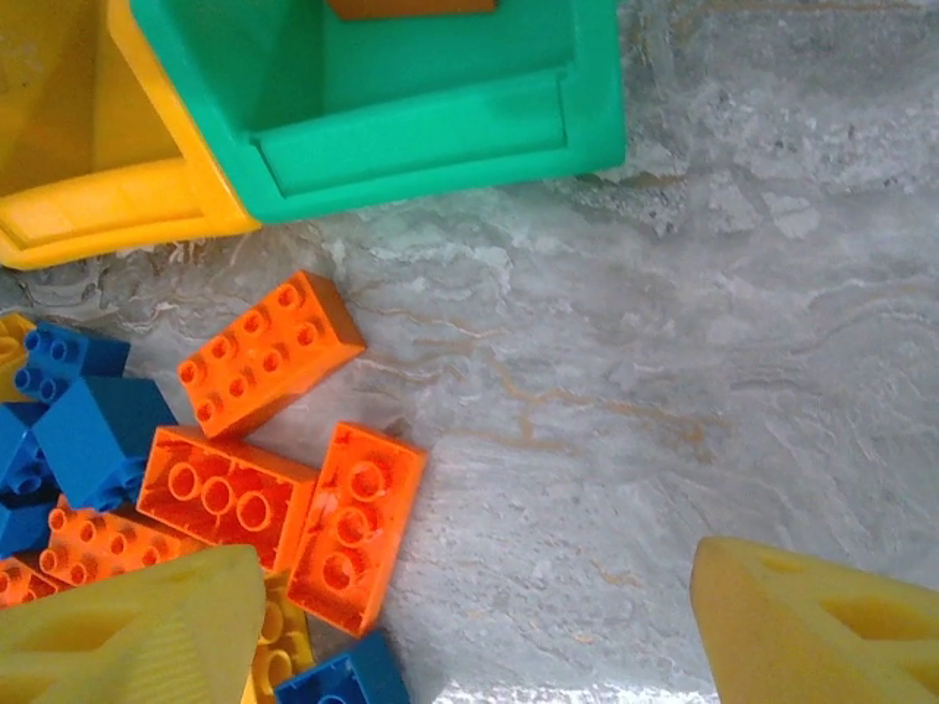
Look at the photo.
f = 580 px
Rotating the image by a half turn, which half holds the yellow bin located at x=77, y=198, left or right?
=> Right
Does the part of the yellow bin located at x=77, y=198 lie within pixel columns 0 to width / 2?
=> Yes
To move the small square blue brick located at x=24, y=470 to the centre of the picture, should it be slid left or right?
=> Right
